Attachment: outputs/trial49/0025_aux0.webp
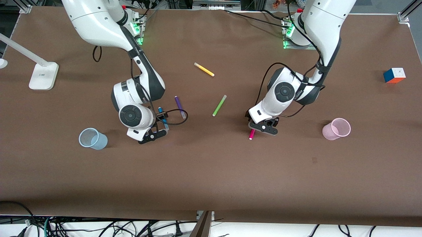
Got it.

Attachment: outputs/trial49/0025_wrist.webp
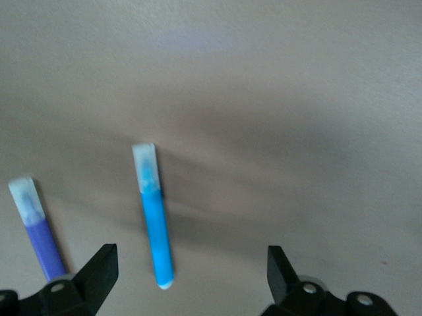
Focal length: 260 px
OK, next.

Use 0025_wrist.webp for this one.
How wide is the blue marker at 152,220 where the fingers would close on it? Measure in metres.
0.016
